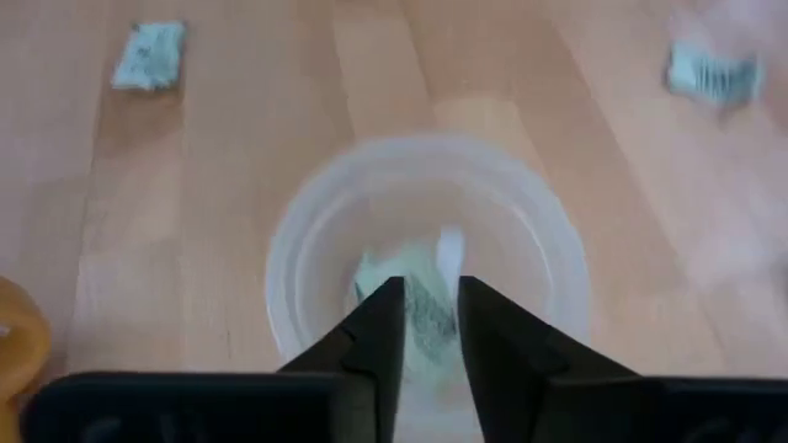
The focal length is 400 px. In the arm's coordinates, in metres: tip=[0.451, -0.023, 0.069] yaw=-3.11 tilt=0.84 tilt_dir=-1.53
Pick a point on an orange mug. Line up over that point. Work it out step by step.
Orange mug: pixel (26, 342)
Where the gripper would land: (423, 347)
Offset right in the image: about -0.146 m
Offset up in the image: about -0.004 m
Image right, in the arm's axes = (cos(yaw), sin(yaw)) = (cos(-3.11), sin(-3.11)) = (-1.000, -0.032)
Image up, in the arm's axes = (-sin(yaw), cos(yaw)) = (0.032, -1.000)
Move = offset right * image right + offset up * image up = -0.146 * (-1.000, -0.032) + (-0.004) * (0.032, -1.000) = (0.146, 0.009) m
Goal = tip + move = (0.451, -0.023) + (0.146, 0.009) = (0.597, -0.014) m
Distance to move = sqrt(0.146^2 + 0.009^2) = 0.146 m
Lined up before the move (within 0.02 m)? 0.146 >= 0.02, so no
